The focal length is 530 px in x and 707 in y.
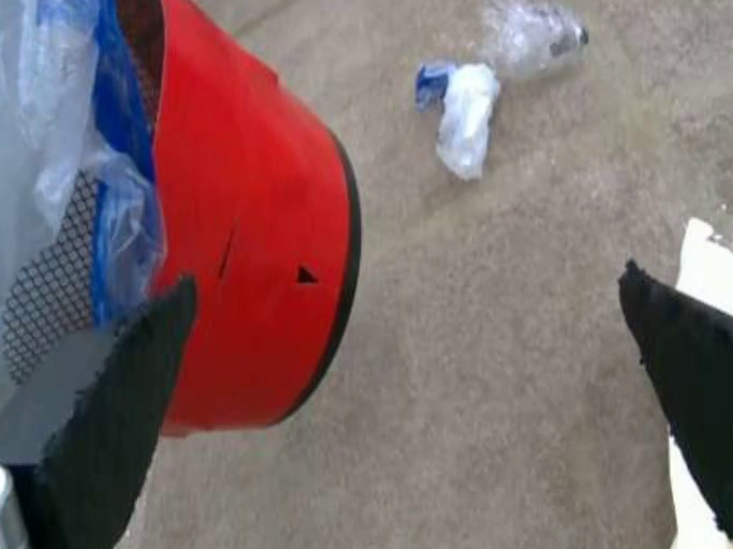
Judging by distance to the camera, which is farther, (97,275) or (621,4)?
(621,4)

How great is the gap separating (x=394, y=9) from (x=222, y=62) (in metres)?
0.613

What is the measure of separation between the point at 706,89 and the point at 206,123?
44.6cm

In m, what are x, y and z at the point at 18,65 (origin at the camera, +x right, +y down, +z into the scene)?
(-0.096, -0.043, 0.146)

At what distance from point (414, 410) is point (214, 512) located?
0.195m

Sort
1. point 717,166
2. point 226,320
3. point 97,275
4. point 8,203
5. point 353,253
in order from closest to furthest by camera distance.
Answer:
point 8,203, point 97,275, point 226,320, point 353,253, point 717,166

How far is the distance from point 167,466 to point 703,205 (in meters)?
0.510

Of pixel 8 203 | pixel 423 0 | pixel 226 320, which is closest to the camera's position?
pixel 8 203

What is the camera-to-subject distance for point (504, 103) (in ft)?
1.898

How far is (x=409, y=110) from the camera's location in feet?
2.139

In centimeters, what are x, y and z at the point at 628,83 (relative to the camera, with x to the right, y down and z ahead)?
(25.7, -14.1, 51.4)

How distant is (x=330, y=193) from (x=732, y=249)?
0.297 metres

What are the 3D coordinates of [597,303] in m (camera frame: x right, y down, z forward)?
(0.180, 0.018, 0.406)

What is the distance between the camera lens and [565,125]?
0.521 metres

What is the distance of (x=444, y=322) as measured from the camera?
1.515ft

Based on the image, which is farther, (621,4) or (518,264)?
(621,4)

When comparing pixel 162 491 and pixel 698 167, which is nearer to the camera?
pixel 698 167

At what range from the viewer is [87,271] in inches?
6.78

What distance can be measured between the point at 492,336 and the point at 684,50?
0.956ft

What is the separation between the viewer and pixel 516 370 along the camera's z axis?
0.408 meters

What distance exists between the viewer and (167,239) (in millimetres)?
215

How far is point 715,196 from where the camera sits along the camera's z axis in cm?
40.7

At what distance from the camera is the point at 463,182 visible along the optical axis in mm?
544
